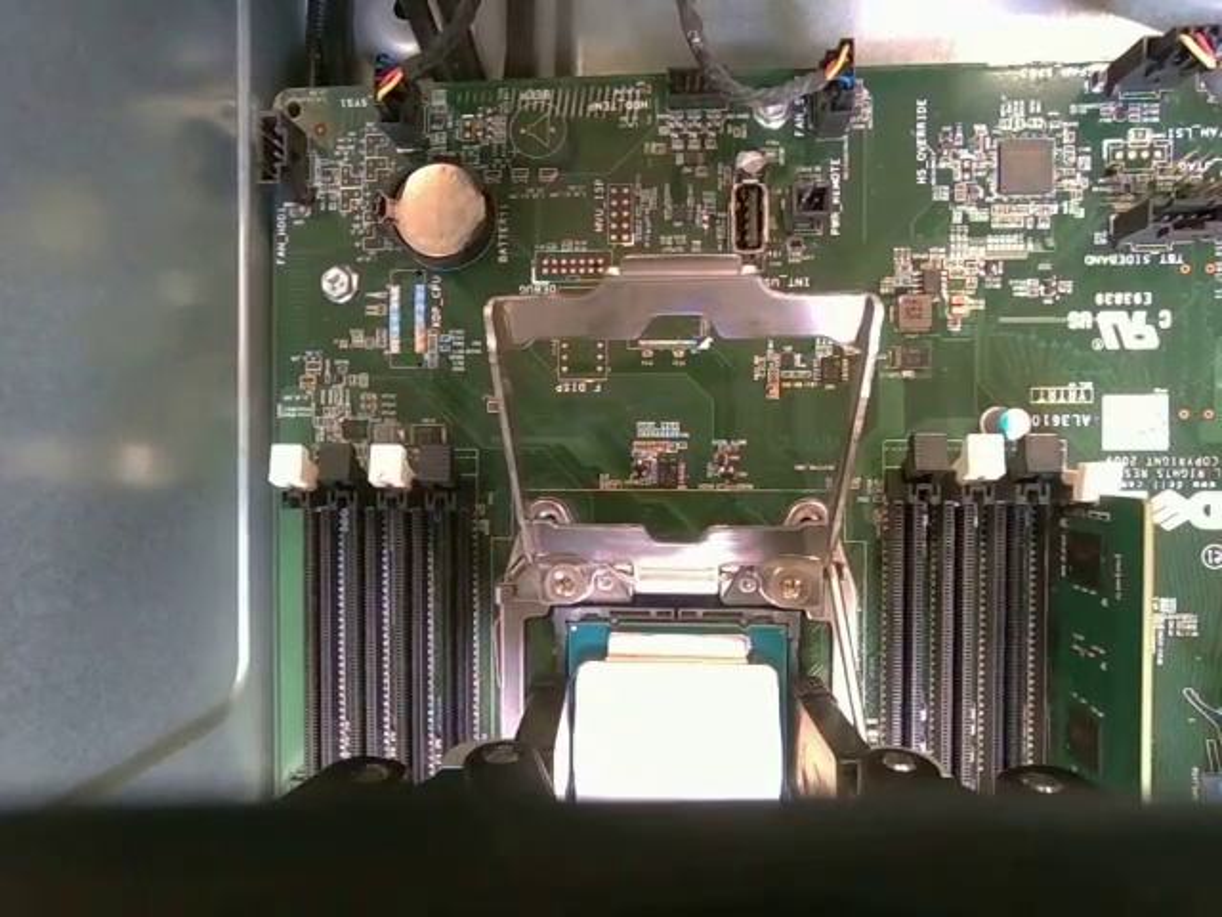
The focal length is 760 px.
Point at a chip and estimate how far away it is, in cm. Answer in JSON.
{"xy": [1024, 161], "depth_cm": 15.5}
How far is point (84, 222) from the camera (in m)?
0.12
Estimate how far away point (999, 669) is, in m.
0.15
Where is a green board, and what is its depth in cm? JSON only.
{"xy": [1072, 329], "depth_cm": 15.5}
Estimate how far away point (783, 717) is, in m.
0.19
